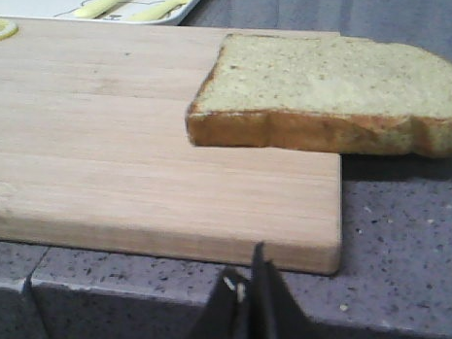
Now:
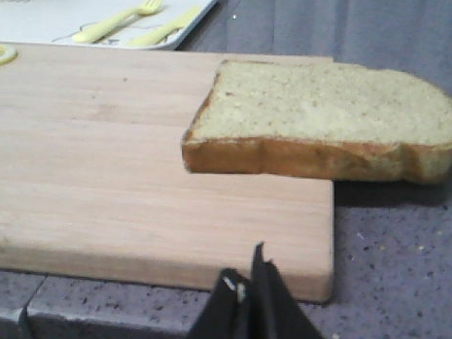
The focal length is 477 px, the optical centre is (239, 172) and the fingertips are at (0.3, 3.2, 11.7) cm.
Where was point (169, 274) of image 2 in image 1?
[174, 245]
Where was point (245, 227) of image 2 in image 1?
[251, 199]
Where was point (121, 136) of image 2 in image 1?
[124, 110]
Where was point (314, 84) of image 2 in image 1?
[321, 58]
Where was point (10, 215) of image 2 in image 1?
[12, 186]
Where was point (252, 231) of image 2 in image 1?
[258, 203]
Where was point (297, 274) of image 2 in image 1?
[305, 245]
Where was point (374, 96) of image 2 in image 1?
[383, 69]
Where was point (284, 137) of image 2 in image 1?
[291, 110]
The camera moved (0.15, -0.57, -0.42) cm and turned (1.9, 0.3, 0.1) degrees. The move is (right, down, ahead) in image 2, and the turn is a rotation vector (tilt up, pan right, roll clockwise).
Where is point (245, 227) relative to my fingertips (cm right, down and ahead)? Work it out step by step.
In image 1: (251, 199)
Lens distortion: small
Without the rotation = (251, 199) rotated by (-1.9, -0.3, -0.1) degrees = (249, 215)
Shift in y = 215 - 227 = -12 px
Pixels from centre = 215 - 172 = 43 px
Depth = (focal length · move down - pixels from centre · move ahead) / shift = (477 · (-0.57) - 43 · (-0.42)) / (-12) = (-271.89 - (-18.06)) / (-12) = -253.83 / (-12) = 21.2 cm
Right of the camera = (x - centre x) · depth / focal length = (245 - 239) · 21.2 / 477 = 0.3 cm
Down from the camera = (y - centre y) · depth / focal length = (227 - 172) · 21.2 / 477 = 2.4 cm
Offset = (right, down, depth) - fingertips = (0.3, 2.4, 21.2) - (0.3, 3.2, 11.7) = (0.0, -0.8, 9.5) cm
Between the fingers? no
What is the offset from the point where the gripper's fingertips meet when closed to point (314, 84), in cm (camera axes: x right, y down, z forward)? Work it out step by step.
In image 1: (321, 58)
Lens distortion: small
Without the rotation = (321, 58) rotated by (-1.9, -0.3, -0.1) degrees = (318, 75)
Shift in y = 75 - 84 = -9 px, too small to triangulate
Depth ≈ 29.1 cm
Right of the camera = (x - centre x) · depth / focal length = (314 - 239) · 29.1 / 477 = 4.6 cm
Down from the camera = (y - centre y) · depth / focal length = (84 - 172) · 29.1 / 477 = -5.4 cm
Offset = (right, down, depth) - fingertips = (4.6, -5.4, 29.1) - (0.3, 3.2, 11.7) = (4.3, -8.6, 17.4) cm
Between the fingers? no
